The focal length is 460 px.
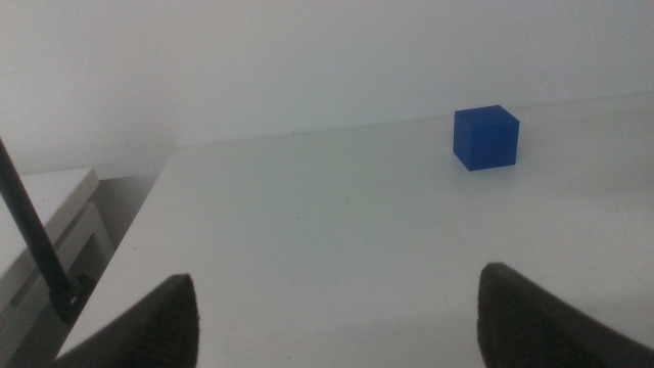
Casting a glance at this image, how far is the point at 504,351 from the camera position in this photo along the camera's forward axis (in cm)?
10.5

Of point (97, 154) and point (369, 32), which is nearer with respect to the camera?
point (369, 32)

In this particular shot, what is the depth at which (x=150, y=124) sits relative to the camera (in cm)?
64.0

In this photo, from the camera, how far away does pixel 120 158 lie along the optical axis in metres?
0.666

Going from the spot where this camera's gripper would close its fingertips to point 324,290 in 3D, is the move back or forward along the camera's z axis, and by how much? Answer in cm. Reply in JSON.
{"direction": "forward", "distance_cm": 25.3}

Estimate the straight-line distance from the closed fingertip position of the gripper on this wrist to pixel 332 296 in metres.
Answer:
0.253

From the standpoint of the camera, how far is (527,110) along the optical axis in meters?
0.631

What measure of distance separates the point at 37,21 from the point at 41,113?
125 millimetres

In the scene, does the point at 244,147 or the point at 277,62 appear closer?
the point at 277,62

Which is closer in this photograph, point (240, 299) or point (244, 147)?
point (240, 299)

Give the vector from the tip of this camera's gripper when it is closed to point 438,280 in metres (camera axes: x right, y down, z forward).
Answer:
(0.081, 0.046, 0.247)

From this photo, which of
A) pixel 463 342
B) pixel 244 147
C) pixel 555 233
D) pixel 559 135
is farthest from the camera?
pixel 244 147

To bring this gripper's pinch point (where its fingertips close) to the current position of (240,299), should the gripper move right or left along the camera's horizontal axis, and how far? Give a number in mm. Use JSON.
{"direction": "left", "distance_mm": 78}

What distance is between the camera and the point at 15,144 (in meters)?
0.651

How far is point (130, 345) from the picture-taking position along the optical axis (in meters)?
0.082

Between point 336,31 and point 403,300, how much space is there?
367mm

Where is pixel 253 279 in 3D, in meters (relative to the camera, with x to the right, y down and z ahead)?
(-0.067, 0.079, 0.395)

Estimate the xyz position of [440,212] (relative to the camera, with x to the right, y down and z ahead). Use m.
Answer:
(0.105, 0.025, 0.448)

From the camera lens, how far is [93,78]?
605 millimetres

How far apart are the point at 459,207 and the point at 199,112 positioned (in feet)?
1.230

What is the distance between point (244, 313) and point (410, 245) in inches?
5.99

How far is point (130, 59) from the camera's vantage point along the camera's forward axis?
0.595 meters

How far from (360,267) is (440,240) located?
0.254 ft

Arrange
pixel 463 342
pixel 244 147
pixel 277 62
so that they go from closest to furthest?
pixel 463 342, pixel 277 62, pixel 244 147

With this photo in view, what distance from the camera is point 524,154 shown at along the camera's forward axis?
1.725ft

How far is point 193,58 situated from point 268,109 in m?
0.114

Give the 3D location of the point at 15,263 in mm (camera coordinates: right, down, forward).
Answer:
(-311, 76, 456)
